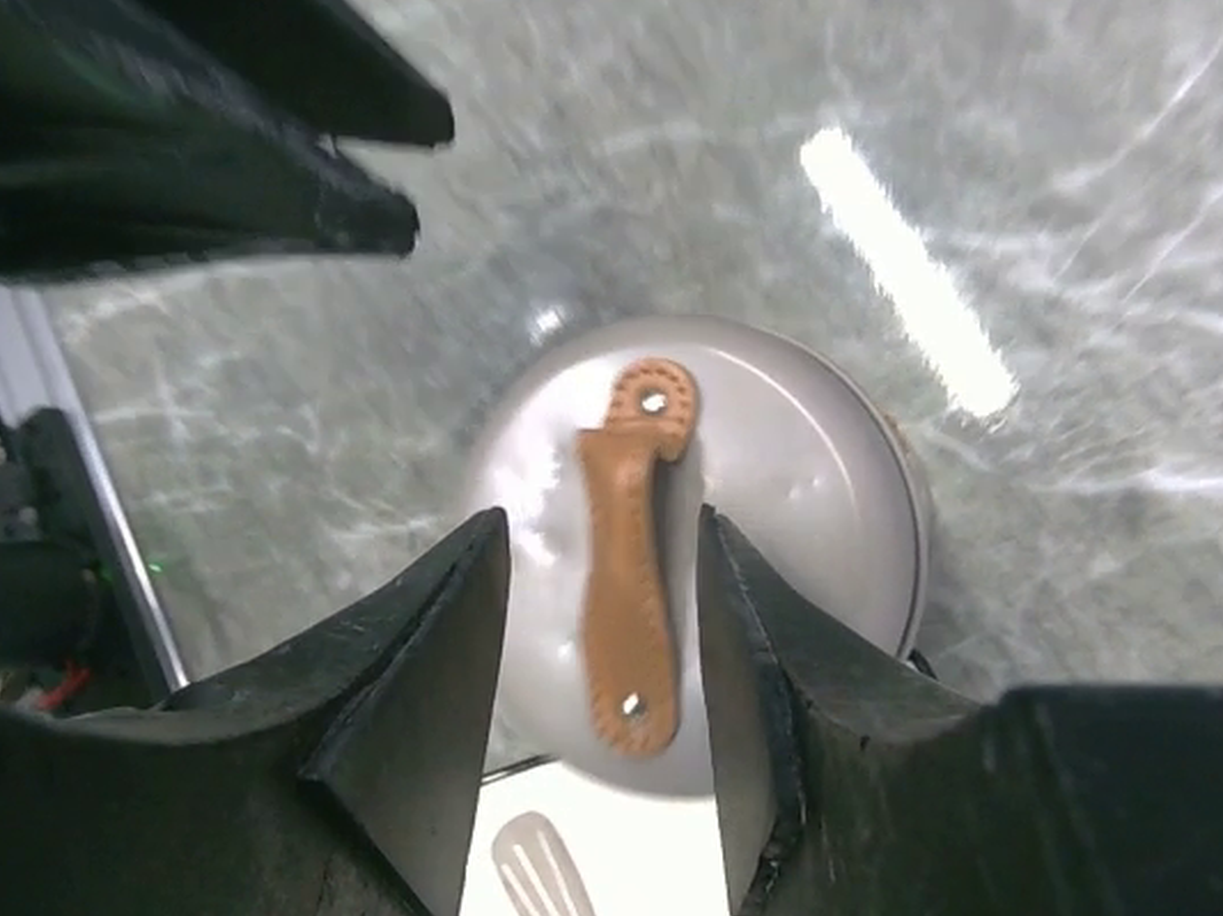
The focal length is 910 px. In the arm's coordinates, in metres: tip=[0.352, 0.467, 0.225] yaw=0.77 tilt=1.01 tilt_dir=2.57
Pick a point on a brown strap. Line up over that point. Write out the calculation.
Brown strap: at (629, 655)
Where the gripper would land: (665, 527)
Gap right in the image ≈ -0.009 m
Gap up in the image ≈ -0.026 m
Image right, in the arm's axes = (cos(yaw), sin(yaw)) = (cos(0.77), sin(0.77)) = (0.718, 0.696)
Image up, in the arm's axes = (-sin(yaw), cos(yaw)) = (-0.696, 0.718)
Move = gap right × image right + gap up × image up = -0.009 × (0.718, 0.696) + (-0.026) × (-0.696, 0.718) = (0.012, -0.025) m
Target = tip + move = (0.352, 0.467) + (0.012, -0.025) = (0.364, 0.442) m
Distance to move = √(0.012² + (-0.025)²) = 0.028 m
Lined up before the move (within 0.02 m)? 0.028 ≥ 0.02, so no
